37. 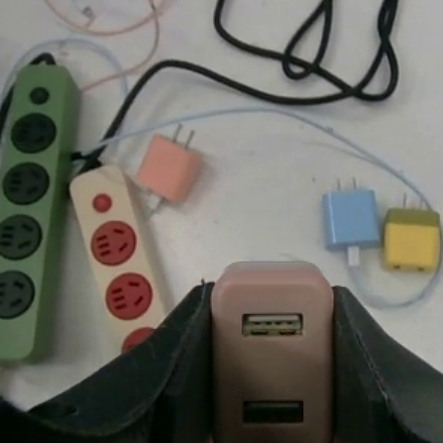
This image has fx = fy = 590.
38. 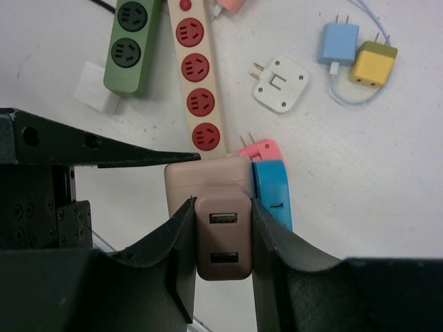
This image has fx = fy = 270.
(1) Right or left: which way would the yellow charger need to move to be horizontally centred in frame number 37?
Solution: left
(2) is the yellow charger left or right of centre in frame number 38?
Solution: right
